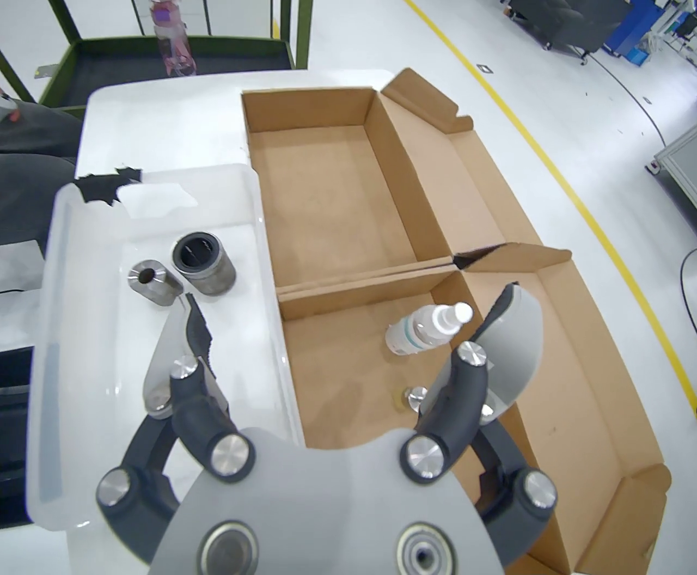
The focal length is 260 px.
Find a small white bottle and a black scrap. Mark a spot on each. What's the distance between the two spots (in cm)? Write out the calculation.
Small white bottle: at (427, 329), depth: about 23.3 cm
Black scrap: at (105, 185), depth: about 25.8 cm
Offset across the image: about 35.2 cm
Depth offset = 25.8 - 23.3 = 2.5 cm
Straight-line distance = sqrt(offset across the image^2 + depth offset^2) = sqrt(35.2^2 + 2.5^2) = 35.3 cm
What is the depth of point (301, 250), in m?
0.363
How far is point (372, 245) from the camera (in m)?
0.380
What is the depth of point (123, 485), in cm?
6.3
